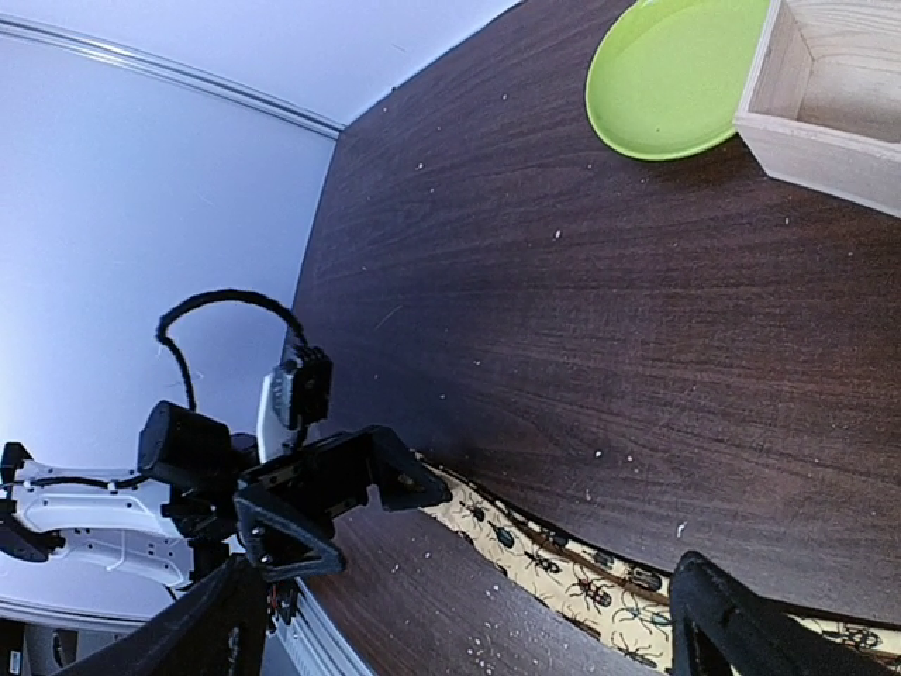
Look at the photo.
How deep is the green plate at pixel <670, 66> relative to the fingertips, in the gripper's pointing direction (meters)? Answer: 0.241
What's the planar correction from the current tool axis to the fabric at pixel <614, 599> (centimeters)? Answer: right by 7.9, down by 12.3
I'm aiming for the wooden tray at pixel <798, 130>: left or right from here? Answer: right
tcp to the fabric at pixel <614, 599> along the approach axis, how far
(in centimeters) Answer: 7.7
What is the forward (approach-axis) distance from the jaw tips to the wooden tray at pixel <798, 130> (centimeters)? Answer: 10.3
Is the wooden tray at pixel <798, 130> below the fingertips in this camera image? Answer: no
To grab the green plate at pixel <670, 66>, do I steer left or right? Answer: right
